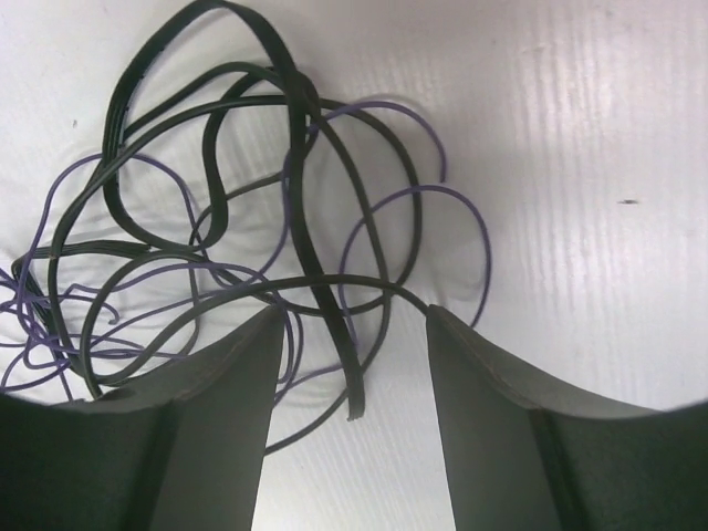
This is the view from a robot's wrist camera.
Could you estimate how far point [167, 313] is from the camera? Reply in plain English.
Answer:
It's roughly 0.211 m from the lens.
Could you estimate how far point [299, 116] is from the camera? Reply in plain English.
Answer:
It's roughly 0.153 m from the lens.
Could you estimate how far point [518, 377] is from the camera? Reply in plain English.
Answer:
It's roughly 0.087 m from the lens.
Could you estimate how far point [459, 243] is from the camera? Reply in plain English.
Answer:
It's roughly 0.169 m from the lens.
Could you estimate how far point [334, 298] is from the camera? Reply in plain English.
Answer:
It's roughly 0.167 m from the lens.
